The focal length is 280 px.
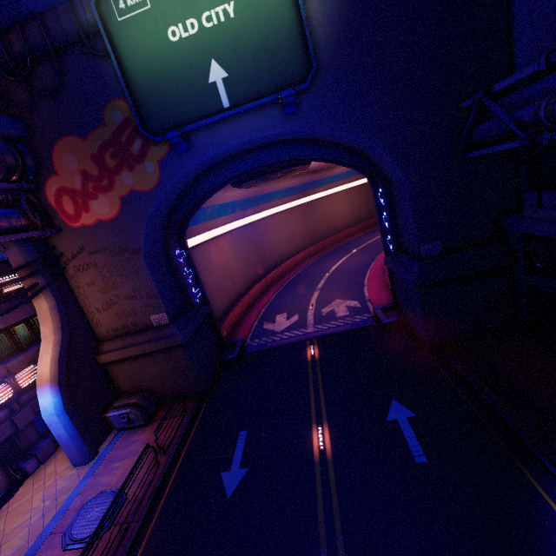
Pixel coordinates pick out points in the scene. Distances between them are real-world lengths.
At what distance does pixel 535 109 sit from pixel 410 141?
437 centimetres

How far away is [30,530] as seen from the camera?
10.8 m

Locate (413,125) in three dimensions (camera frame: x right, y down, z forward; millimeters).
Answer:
(5717, -6453, 11766)

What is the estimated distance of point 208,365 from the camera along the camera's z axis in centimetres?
1723

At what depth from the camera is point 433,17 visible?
10688 mm

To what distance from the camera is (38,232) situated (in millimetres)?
12828

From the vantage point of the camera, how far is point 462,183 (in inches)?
484

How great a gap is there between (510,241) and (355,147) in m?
8.20

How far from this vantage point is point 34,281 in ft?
43.2

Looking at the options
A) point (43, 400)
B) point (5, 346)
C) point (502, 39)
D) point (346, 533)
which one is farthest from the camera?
point (5, 346)

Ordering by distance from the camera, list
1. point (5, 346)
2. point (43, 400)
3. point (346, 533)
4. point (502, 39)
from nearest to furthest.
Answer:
point (346, 533) < point (502, 39) < point (43, 400) < point (5, 346)

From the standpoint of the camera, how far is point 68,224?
552 inches

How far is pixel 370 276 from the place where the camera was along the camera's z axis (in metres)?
26.3

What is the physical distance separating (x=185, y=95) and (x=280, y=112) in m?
3.95

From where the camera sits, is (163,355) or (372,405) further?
(163,355)

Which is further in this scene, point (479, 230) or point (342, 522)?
point (479, 230)

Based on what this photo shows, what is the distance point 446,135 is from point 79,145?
646 inches

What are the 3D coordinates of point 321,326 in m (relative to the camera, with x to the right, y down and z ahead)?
(3.11, 3.49, 20.11)

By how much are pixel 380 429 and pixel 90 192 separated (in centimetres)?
1665

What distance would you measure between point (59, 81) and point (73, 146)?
8.55ft

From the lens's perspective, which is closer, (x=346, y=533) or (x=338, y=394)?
(x=346, y=533)

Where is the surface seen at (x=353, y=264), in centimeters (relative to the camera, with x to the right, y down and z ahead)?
(865, -155, 3200)

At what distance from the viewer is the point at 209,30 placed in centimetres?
1074
